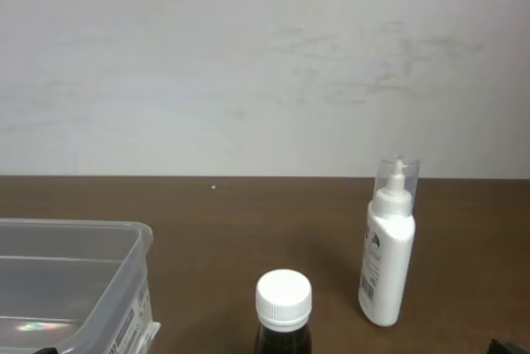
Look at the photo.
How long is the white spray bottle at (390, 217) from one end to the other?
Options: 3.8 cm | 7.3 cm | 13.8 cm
13.8 cm
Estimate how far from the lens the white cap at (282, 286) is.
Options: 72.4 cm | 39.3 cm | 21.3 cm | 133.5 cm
21.3 cm
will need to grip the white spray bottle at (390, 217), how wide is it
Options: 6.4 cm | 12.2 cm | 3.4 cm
3.4 cm
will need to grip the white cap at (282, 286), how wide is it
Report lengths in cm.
2.8 cm.
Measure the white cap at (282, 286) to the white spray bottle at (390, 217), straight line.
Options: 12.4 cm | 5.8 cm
12.4 cm
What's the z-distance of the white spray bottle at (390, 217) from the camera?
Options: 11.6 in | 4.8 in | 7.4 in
11.6 in
